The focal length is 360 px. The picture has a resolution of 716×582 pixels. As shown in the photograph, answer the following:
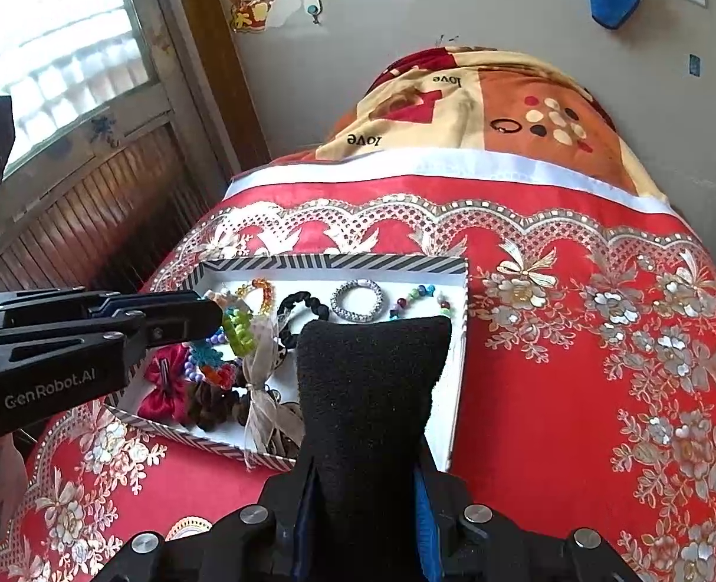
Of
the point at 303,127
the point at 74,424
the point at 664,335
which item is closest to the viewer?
the point at 664,335

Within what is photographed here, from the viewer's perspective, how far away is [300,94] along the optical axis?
31.10 inches

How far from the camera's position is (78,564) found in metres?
0.190

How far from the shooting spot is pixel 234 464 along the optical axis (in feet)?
0.857

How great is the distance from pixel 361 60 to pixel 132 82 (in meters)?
0.480

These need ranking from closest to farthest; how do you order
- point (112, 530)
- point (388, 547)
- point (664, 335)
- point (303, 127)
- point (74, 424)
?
point (388, 547) < point (112, 530) < point (664, 335) < point (74, 424) < point (303, 127)

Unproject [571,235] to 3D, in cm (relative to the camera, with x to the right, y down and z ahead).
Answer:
(25.4, -7.6, 38.2)

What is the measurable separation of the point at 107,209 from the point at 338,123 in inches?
18.35

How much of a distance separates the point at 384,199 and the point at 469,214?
11.2cm

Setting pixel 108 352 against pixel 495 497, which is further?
pixel 495 497

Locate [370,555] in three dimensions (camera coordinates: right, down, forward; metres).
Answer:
(0.003, 0.073, 0.081)

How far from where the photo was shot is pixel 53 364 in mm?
74

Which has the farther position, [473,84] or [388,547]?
[473,84]

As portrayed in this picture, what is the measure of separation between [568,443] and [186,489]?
0.313 metres

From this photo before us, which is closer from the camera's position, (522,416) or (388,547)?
(388,547)

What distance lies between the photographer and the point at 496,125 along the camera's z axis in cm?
50.6

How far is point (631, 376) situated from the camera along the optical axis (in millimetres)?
252

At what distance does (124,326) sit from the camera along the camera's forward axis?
0.112m

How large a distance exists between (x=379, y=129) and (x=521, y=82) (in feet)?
0.973

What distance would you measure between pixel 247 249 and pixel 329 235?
0.131 m

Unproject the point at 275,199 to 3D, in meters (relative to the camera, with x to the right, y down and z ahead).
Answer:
(-0.125, -0.144, 0.539)

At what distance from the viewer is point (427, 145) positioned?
0.487 metres

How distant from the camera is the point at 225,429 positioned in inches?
11.21
